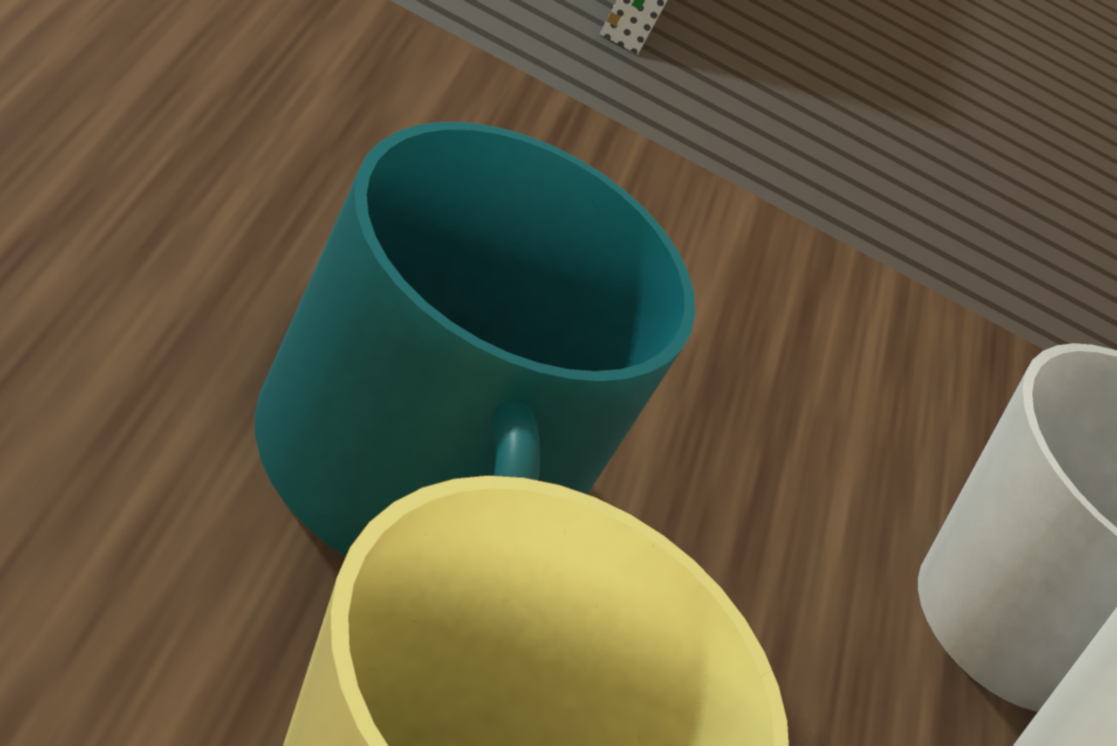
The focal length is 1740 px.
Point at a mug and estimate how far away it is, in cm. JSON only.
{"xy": [500, 275], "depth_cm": 48.2}
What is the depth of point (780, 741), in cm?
31.0
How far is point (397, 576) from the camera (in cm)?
32.5
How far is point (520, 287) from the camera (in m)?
0.483
